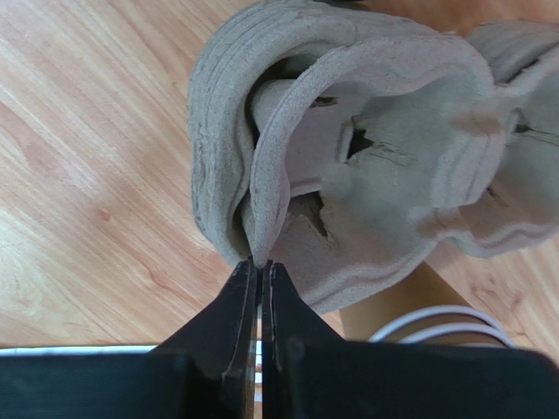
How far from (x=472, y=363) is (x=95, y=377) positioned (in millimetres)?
28

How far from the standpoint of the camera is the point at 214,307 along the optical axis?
0.327ft

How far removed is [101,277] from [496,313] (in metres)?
0.309

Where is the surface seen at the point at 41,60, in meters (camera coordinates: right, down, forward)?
(-0.125, -0.078, 0.229)

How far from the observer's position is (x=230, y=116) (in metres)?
0.143

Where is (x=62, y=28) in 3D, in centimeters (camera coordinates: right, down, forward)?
(-11.1, -9.3, 22.3)

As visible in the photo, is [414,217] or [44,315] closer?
[414,217]

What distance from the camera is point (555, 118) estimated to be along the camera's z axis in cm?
21.5

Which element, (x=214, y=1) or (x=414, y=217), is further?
(x=214, y=1)

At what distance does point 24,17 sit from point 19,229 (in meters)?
0.126

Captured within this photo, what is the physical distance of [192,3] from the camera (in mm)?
228

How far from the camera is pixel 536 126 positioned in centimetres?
22.2

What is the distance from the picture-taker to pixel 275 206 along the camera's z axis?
0.135 m

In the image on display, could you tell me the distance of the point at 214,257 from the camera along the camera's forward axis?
0.305 m

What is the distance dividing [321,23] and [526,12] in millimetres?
180

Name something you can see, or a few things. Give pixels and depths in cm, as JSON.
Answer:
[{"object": "beige pulp cup carrier", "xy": [382, 146], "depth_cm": 20.5}]

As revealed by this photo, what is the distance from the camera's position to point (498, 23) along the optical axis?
0.235 meters

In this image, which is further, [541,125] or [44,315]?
[44,315]
